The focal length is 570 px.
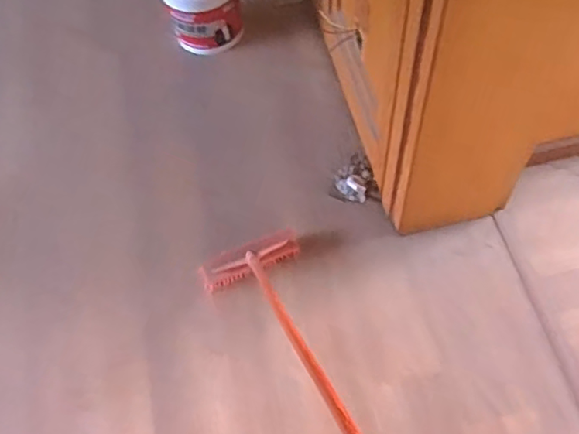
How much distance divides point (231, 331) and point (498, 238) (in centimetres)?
75.8

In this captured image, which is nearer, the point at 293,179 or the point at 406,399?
the point at 406,399

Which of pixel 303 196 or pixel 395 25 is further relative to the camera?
pixel 303 196

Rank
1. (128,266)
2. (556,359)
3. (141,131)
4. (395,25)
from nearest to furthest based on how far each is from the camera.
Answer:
1. (395,25)
2. (556,359)
3. (128,266)
4. (141,131)

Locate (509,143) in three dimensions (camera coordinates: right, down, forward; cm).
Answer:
(50.1, -16.8, 126.8)

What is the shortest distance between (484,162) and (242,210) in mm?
620

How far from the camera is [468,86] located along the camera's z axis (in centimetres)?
104.2

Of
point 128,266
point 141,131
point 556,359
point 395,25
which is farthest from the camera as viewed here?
point 141,131

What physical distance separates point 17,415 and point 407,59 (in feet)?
3.923

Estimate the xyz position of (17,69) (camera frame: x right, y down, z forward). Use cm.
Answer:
(-86.1, -47.0, 182.2)

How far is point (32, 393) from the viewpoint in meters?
1.383

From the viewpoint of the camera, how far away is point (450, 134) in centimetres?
114.1

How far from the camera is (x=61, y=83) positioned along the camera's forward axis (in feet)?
5.944

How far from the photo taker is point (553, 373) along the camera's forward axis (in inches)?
50.37

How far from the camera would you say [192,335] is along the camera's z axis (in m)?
1.386

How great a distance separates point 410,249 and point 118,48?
1.177 meters

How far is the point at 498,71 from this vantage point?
3.406 ft

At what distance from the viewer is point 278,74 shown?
1.754 metres

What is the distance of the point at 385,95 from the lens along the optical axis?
1309 millimetres

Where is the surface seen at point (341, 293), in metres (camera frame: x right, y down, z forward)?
(0.133, 0.193, 1.427)

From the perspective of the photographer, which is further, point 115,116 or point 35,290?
point 115,116

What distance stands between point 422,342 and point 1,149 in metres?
1.270

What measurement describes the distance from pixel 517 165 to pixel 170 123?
3.285 feet
